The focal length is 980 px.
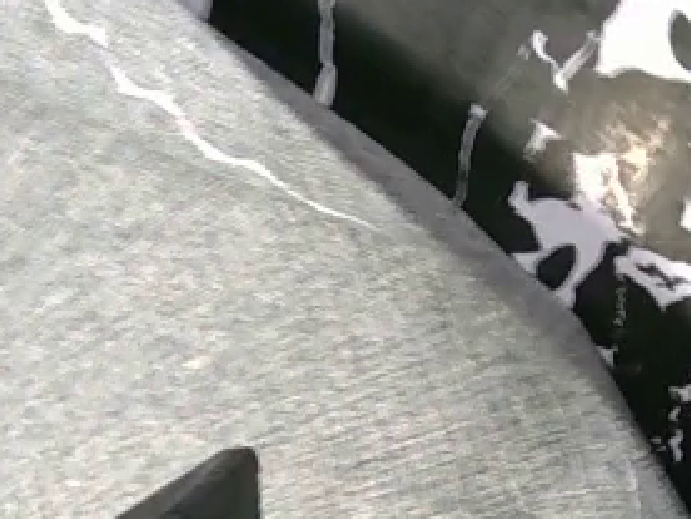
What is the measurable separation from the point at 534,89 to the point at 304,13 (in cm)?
5.1

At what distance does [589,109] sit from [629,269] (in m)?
0.027

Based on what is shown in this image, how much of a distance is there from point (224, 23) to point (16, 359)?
10.8 cm

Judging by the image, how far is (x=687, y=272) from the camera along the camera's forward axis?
6.08 inches

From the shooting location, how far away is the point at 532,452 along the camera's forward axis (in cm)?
17.5

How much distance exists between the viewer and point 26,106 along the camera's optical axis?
244 mm

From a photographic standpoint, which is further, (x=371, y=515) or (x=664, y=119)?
(x=371, y=515)

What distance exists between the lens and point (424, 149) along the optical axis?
18.2 cm

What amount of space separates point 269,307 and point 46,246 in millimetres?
69

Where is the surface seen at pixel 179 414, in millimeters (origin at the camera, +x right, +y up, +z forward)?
(-37, -36, 229)

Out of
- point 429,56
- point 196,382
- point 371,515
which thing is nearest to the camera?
point 429,56

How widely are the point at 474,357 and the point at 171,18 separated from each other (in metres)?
0.091

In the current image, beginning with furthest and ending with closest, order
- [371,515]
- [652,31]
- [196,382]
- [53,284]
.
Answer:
1. [53,284]
2. [196,382]
3. [371,515]
4. [652,31]

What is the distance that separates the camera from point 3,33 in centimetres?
23.9

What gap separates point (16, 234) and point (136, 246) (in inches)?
1.59

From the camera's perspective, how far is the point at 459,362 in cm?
18.2

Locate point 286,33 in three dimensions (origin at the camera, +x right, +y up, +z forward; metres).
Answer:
(-0.011, 0.043, 0.198)

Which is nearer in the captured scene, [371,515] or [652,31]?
[652,31]

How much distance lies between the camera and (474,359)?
0.591 ft

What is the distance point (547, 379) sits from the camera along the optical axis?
17.1 cm

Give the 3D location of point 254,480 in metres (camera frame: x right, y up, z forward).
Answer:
(-0.014, -0.034, 0.153)

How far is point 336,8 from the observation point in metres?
0.190

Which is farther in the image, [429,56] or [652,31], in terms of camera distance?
[429,56]
